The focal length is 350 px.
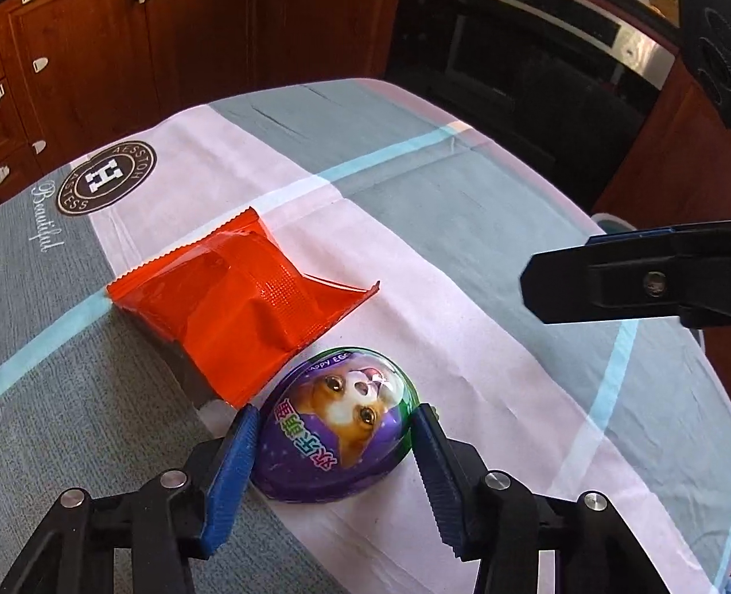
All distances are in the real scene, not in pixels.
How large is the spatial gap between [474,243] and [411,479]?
0.138 m

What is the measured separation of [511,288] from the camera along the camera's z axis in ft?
0.604

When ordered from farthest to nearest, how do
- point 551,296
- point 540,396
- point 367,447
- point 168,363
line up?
point 540,396 > point 168,363 > point 367,447 > point 551,296

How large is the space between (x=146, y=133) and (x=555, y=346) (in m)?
0.327

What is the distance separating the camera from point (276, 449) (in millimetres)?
102

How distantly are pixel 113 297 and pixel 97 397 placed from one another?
0.049 metres

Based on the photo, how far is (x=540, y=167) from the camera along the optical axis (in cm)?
68.7

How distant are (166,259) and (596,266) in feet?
0.561

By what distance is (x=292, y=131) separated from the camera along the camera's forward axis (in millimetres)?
245

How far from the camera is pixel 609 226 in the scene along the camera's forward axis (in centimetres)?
37.6

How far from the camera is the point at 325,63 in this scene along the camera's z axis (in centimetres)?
88.5

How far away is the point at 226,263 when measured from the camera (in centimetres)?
11.2

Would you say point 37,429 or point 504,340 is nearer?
point 37,429

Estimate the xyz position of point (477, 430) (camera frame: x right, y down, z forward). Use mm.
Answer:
(47, 54, 133)

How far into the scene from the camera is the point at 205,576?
0.270 feet

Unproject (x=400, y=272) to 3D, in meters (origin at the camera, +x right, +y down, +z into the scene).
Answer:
(0.018, -0.012, 0.176)

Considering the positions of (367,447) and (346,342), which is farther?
(346,342)

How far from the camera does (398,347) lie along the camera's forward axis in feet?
0.492

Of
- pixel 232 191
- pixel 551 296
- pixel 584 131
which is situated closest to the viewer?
pixel 551 296

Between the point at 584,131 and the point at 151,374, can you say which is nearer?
the point at 151,374

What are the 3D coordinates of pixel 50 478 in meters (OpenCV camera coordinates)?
(-0.125, 0.071, 0.084)

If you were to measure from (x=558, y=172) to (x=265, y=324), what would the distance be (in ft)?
2.542

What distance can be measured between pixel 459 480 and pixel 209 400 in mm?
95
